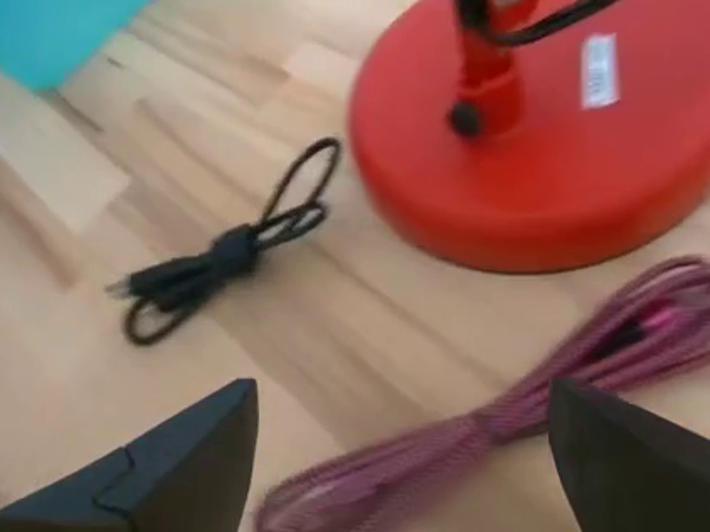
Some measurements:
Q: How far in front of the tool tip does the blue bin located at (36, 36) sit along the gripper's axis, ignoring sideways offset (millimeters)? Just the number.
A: 270
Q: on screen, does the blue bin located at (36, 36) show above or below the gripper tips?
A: above
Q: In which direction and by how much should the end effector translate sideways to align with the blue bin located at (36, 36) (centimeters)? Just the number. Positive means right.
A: -20.5
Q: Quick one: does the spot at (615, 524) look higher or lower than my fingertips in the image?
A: lower
